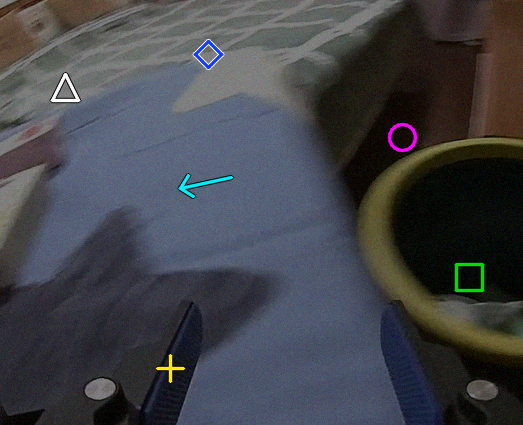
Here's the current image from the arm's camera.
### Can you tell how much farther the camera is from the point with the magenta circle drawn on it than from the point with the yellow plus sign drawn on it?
176.3 cm.

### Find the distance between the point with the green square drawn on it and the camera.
41.6 cm.

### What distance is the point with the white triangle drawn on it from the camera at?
146.9 cm.

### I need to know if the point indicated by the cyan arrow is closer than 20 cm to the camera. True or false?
False.

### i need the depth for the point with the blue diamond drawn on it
125.8 cm.

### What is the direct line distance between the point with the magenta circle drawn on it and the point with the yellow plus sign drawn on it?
193.2 cm.

